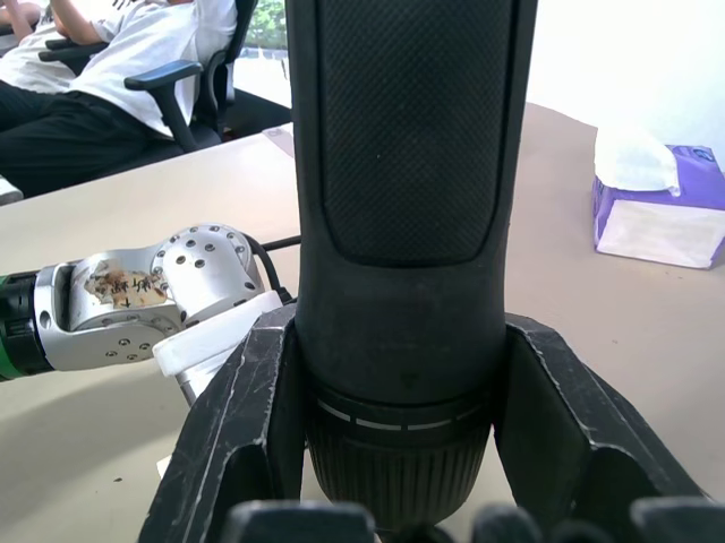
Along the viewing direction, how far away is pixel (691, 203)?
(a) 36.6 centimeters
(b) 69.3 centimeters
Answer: a
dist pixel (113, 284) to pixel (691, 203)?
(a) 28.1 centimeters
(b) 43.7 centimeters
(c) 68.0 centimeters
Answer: b
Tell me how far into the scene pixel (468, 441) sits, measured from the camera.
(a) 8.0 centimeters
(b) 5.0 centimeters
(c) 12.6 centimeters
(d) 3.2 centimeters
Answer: a
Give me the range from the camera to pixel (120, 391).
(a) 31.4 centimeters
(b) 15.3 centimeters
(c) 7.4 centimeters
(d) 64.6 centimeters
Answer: a
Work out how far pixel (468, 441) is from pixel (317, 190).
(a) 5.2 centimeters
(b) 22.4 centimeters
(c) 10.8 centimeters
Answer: a
